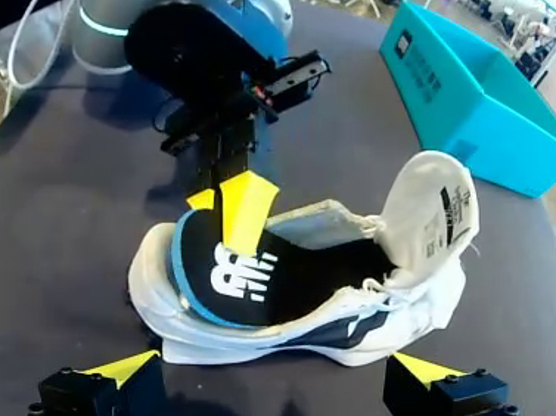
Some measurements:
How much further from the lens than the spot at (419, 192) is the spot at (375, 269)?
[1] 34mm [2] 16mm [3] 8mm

1

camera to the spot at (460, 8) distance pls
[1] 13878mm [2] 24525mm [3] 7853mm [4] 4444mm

4

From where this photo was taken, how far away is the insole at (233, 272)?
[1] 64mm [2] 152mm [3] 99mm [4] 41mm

2

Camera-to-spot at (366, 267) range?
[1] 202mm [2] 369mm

1

